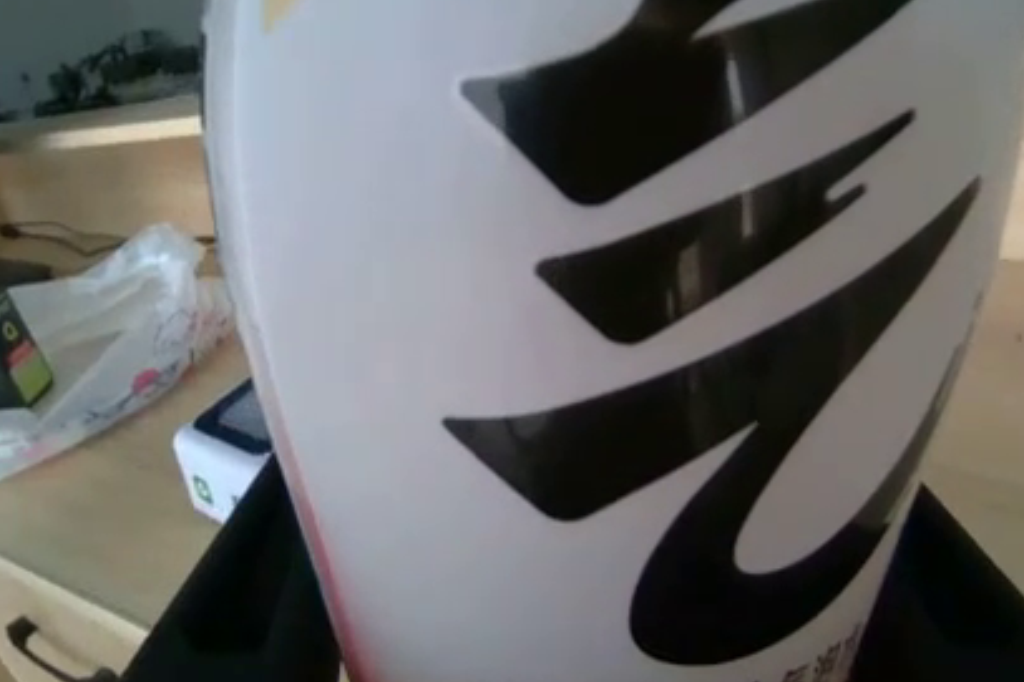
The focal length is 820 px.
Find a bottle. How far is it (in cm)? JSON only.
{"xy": [620, 358], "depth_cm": 5.7}
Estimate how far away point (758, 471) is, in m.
0.063
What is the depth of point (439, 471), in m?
0.063
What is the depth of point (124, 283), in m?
0.763
